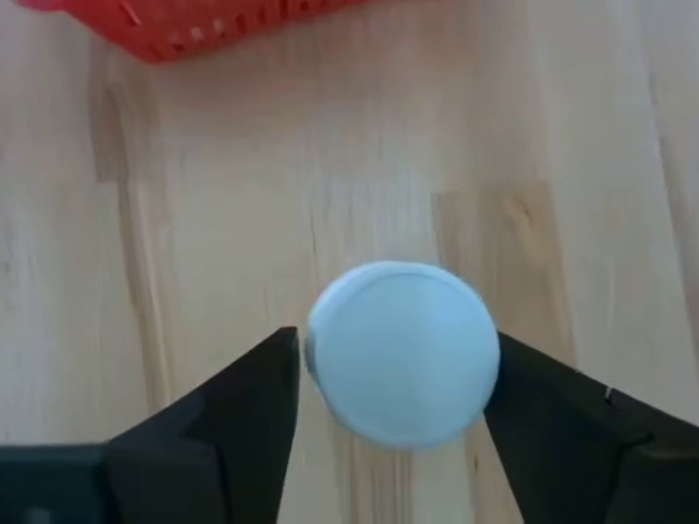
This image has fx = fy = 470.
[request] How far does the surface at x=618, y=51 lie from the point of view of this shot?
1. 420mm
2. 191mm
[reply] 2
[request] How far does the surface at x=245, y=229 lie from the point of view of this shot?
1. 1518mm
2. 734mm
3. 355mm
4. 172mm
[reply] 4
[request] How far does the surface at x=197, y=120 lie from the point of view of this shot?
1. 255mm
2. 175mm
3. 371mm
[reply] 2
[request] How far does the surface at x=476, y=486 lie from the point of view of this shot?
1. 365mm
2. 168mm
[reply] 2
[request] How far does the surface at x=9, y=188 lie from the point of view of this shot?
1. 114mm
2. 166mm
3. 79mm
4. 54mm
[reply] 2
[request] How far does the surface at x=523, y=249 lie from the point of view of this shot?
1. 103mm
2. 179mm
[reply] 2
